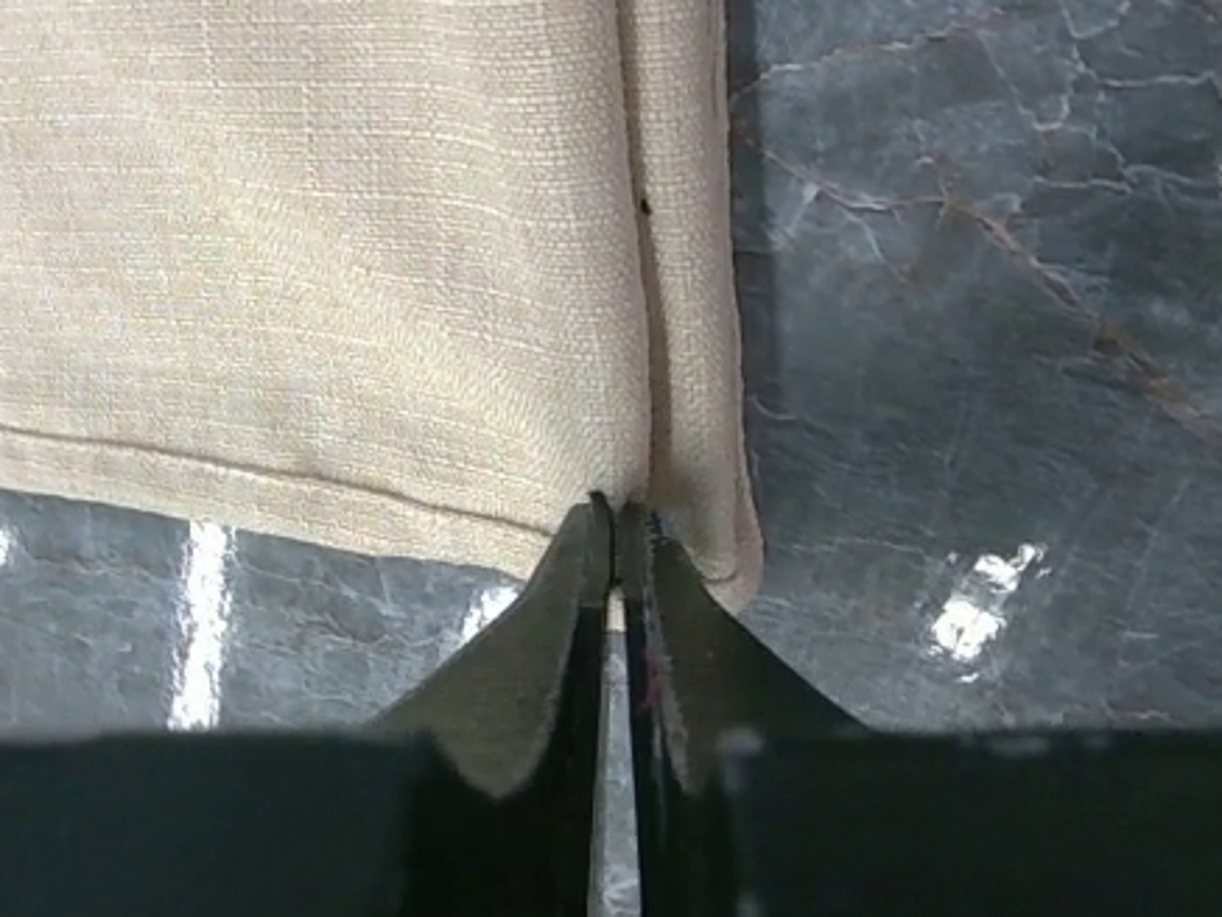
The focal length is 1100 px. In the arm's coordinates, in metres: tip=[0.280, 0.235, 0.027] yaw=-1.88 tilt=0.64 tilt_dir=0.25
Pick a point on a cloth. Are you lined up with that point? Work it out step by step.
Cloth: at (236, 85)
Spot straight below the gripper: (647, 500)
Gap right in the picture: about -0.063 m
Gap up in the picture: about 0.057 m
Picture right, in the arm's axes = (cos(yaw), sin(yaw)) = (cos(-1.88), sin(-1.88)) = (-0.304, -0.953)
Picture up, in the arm's axes = (-sin(yaw), cos(yaw)) = (0.953, -0.304)
Move = gap right * picture right + gap up * picture up = -0.063 * (-0.304, -0.953) + 0.057 * (0.953, -0.304) = (0.073, 0.043) m
New position = tip + move = (0.280, 0.235) + (0.073, 0.043) = (0.353, 0.278) m
Length of the move = sqrt(0.073^2 + 0.043^2) = 0.085 m
Lined up (within 0.02 m)? 0.085 >= 0.02, so no
